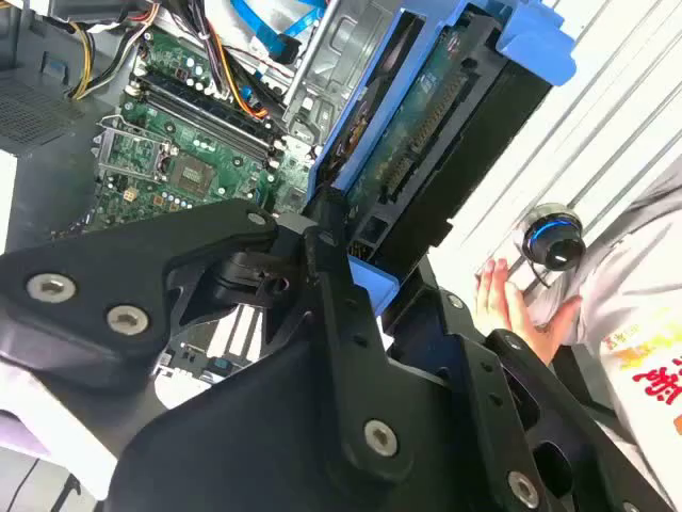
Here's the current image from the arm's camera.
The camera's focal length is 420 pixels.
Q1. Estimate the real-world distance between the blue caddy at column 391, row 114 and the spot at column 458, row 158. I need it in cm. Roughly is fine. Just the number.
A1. 3

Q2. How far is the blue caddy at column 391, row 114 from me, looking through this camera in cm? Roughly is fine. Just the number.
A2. 13

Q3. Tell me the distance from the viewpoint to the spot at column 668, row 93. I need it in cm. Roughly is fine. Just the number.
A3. 42

